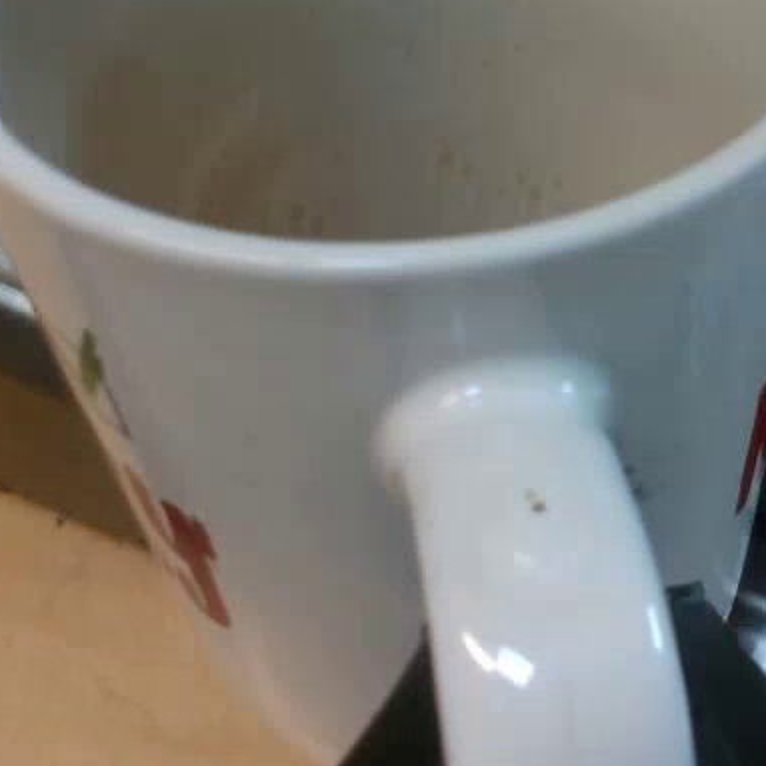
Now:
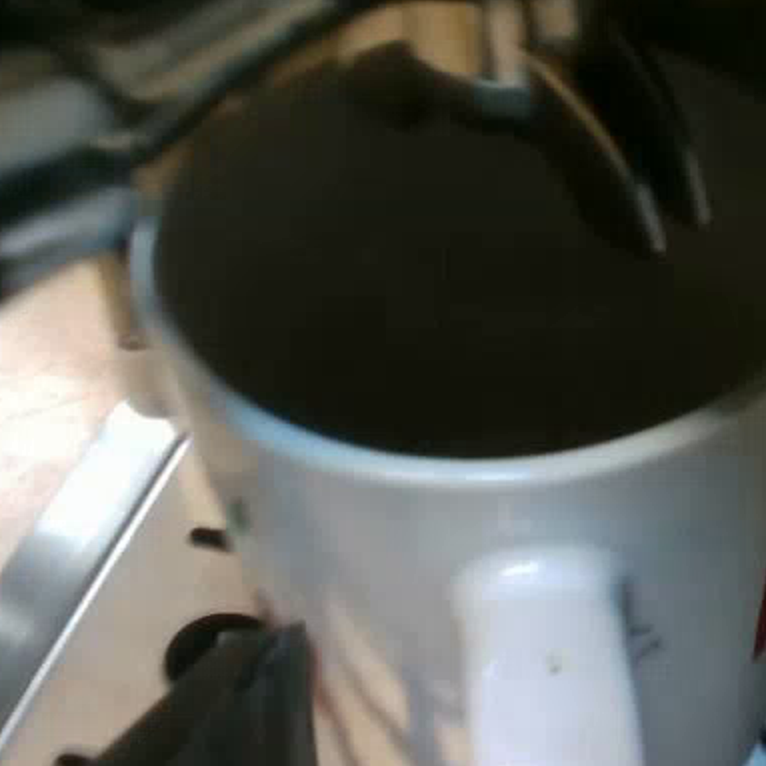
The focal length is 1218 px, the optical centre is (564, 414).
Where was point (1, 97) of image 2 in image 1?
out of view
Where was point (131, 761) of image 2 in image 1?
on the gripper
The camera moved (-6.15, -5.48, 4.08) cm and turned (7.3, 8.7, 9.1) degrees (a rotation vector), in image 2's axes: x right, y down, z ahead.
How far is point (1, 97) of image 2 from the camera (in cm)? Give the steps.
Same point in image 1: out of view, so can't triangulate
Depth ≈ 7.9 cm
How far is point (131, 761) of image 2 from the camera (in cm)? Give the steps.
Same point in image 1: it moves with the camera, so can't triangulate
Depth ≈ 8.7 cm
